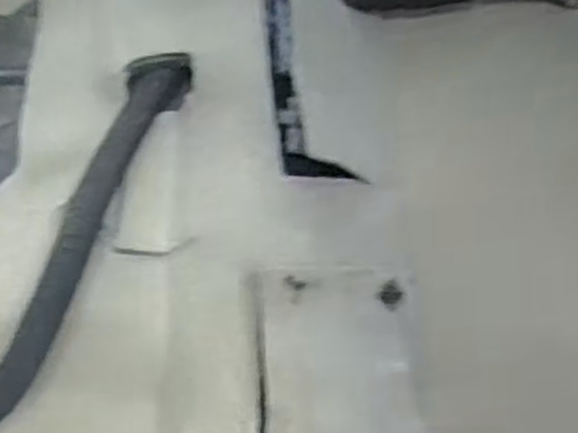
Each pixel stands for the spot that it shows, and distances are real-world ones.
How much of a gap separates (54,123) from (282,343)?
8.13 inches

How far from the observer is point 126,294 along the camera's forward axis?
1.376ft

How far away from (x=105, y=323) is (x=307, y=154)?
14.3 centimetres

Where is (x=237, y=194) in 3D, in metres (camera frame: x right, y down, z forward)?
(-0.029, -0.012, 0.429)

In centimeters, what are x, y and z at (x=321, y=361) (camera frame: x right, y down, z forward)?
(1.5, 7.0, 36.3)

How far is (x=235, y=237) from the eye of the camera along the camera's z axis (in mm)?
416

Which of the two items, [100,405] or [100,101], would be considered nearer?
[100,405]

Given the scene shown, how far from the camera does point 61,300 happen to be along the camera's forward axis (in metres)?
0.399

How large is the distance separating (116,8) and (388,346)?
0.287m

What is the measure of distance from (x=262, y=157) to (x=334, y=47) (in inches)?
3.17

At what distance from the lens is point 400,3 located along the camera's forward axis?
487 mm

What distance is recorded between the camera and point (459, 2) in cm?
50.3

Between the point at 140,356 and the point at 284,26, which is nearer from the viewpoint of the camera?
the point at 140,356

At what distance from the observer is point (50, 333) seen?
397 mm

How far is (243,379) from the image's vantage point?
372mm

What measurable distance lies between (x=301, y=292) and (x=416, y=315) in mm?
66

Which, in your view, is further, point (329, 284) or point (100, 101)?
point (100, 101)

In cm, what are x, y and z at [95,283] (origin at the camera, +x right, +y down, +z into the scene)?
(-10.8, 3.8, 42.3)

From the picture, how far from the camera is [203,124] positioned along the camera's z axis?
1.511 feet

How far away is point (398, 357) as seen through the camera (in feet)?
1.264
